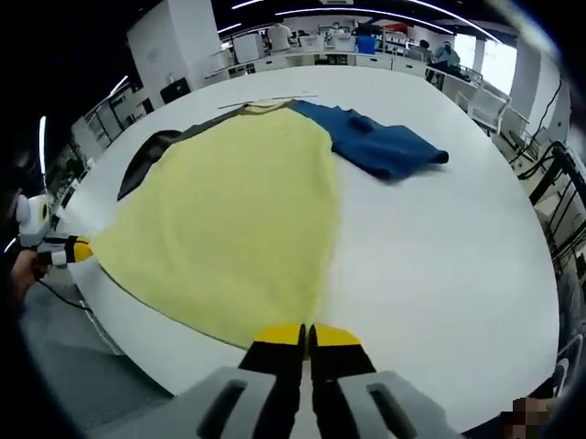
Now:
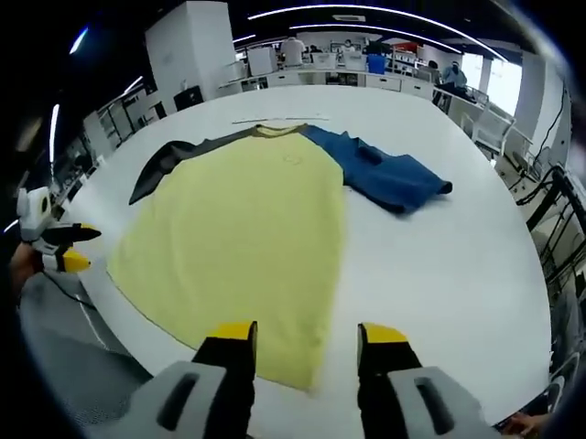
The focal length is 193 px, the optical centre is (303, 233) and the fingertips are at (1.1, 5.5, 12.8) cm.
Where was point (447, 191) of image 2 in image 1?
[443, 161]
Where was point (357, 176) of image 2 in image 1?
[349, 145]
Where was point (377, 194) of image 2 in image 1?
[370, 163]
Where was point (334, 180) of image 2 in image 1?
[325, 150]
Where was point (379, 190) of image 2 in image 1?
[372, 159]
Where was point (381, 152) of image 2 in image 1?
[373, 121]
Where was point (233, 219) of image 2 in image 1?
[220, 198]
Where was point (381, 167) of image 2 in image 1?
[373, 137]
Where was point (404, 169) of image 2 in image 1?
[397, 138]
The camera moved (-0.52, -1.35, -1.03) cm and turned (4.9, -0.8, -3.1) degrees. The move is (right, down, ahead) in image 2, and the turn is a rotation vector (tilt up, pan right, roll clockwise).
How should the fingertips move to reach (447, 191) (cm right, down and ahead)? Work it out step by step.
Same point in image 1: (443, 161)
Lens distortion: too large to triangulate
Depth by eye: about 21.6 cm
Right of the camera: about 20.6 cm
Down from the camera: about -6.1 cm
From the fingertips = (right, down, depth) - fingertips = (20.6, -6.1, 21.6) - (1.1, 5.5, 12.8) = (19.5, -11.6, 8.8) cm
Between the fingers? no
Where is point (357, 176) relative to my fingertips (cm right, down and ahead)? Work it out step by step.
Same point in image 1: (349, 145)
Lens distortion: too large to triangulate
Depth by eye: about 24.9 cm
Right of the camera: about 7.4 cm
Down from the camera: about -7.9 cm
From the fingertips = (right, down, depth) - fingertips = (7.4, -7.9, 24.9) - (1.1, 5.5, 12.8) = (6.3, -13.4, 12.1) cm
Between the fingers? no
